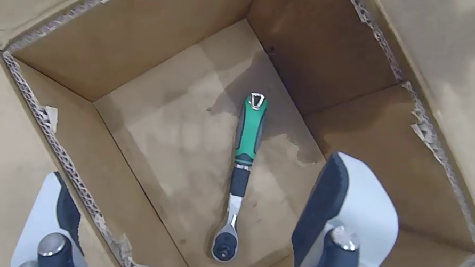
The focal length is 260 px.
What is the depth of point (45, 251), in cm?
7.5
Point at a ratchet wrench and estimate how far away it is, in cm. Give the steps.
Position in the image: (241, 168)
Edge pixels: (222, 261), (256, 92)
Span in the image = sqrt((256 - 222)^2 + (261 - 92)^2) = 172 px
Real span: about 20.1 cm
Depth = focal length * real span / span in the image = 260 * 20.1 / 172 = 30.4 cm
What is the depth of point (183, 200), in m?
0.313
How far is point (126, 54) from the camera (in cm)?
24.6
